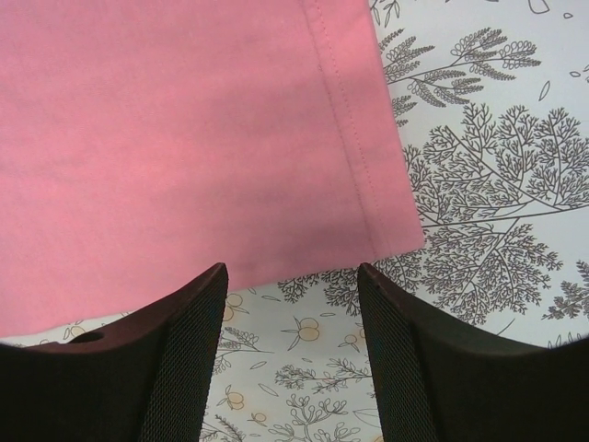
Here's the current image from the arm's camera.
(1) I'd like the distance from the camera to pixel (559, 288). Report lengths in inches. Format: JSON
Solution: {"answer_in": 6.8}
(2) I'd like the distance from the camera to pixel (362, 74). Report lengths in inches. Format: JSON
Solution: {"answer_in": 5.8}
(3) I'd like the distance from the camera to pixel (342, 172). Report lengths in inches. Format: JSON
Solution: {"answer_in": 6.4}
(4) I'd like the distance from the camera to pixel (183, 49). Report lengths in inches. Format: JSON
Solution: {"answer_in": 5.9}
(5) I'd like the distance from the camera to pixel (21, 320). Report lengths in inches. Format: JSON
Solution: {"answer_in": 8.2}
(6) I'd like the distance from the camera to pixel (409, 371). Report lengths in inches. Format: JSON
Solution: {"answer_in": 3.2}
